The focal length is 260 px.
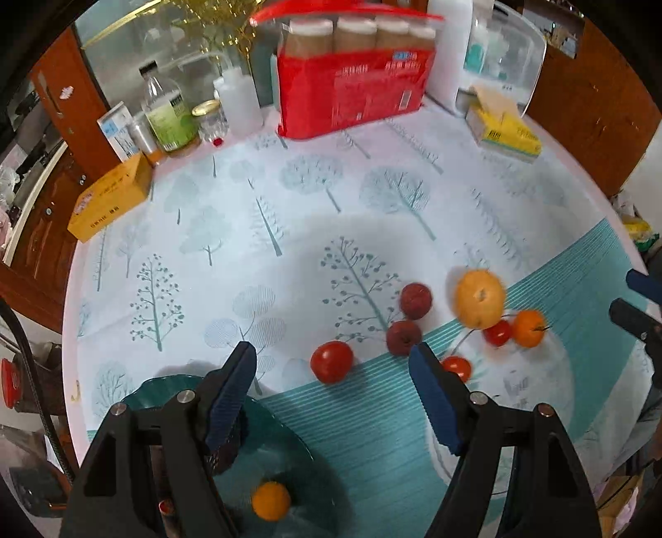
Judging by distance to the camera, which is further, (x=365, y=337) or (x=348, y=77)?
(x=348, y=77)

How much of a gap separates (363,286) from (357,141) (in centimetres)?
24.1

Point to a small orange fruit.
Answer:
(271, 500)

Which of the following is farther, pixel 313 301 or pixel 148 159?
pixel 148 159

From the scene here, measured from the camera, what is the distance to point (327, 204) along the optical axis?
290mm

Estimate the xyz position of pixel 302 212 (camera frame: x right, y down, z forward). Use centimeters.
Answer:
(-3.2, -7.9, 28.7)

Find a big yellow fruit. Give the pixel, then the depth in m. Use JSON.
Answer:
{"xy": [480, 298], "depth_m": 0.186}

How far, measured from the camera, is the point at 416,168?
1.042 feet

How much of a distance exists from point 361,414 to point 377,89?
1.391 ft

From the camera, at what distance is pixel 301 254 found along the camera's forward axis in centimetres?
26.2

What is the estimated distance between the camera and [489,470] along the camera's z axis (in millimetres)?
42

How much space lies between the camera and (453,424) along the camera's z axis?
6.4 cm

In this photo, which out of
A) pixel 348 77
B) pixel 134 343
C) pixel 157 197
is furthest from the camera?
pixel 157 197

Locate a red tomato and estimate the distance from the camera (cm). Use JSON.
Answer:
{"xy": [332, 361], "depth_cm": 18.9}

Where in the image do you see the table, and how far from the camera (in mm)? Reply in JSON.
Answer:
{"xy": [290, 232], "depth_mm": 275}

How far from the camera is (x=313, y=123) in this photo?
32.4 cm

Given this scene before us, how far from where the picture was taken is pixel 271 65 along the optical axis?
31.7cm

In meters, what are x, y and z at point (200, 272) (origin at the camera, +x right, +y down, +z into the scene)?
(-0.143, -0.009, 0.258)

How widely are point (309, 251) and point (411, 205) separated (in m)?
0.136

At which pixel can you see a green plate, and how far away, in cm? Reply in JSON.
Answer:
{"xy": [290, 447], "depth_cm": 16.5}

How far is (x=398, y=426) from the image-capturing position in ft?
0.610

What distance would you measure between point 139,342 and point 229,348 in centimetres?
12.0
